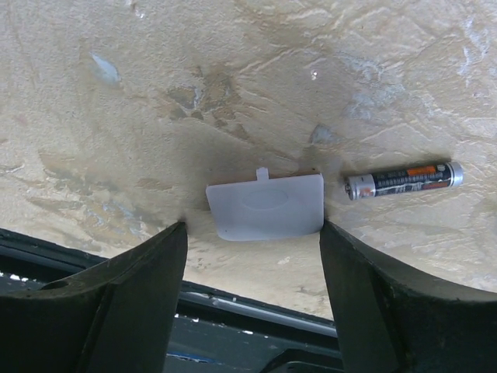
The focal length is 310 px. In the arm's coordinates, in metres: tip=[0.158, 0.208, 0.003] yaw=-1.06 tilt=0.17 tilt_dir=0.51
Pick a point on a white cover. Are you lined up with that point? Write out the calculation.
White cover: pixel (264, 206)
Spot straight below the gripper: (251, 227)
Gap right in the picture ≈ 0.006 m
Gap up in the picture ≈ 0.015 m
Picture right, in the arm's axes = (cos(yaw), sin(yaw)) = (cos(-1.06), sin(-1.06)) = (0.489, -0.872)
Picture up, in the arm's axes = (-sin(yaw), cos(yaw)) = (0.872, 0.489)
Move = gap right × picture right + gap up × picture up = 0.006 × (0.489, -0.872) + 0.015 × (0.872, 0.489) = (0.016, 0.002) m
Goal = tip + move = (0.158, 0.208) + (0.016, 0.002) = (0.174, 0.210) m
Length of the move = √(0.016² + 0.002²) = 0.016 m
Lined up (within 0.02 m)? 0.016 < 0.02, so yes
